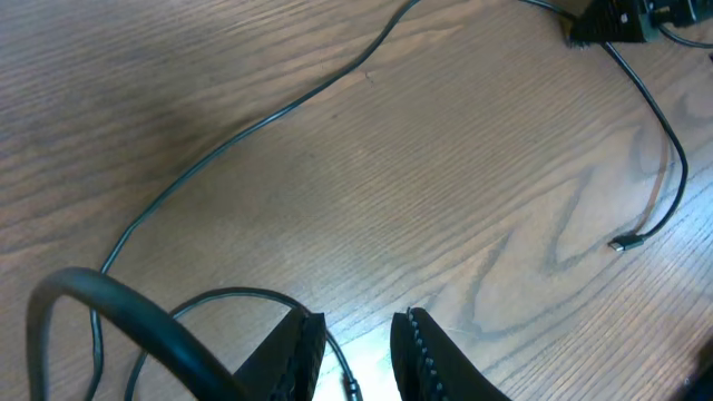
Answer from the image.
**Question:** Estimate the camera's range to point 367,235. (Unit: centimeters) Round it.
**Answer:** 29cm

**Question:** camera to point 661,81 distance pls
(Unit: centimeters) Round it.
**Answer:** 38cm

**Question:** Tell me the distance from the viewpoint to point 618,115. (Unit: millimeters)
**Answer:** 362mm

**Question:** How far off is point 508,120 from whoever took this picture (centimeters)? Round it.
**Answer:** 33cm

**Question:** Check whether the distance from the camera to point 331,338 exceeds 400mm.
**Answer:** No

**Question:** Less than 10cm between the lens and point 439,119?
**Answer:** No

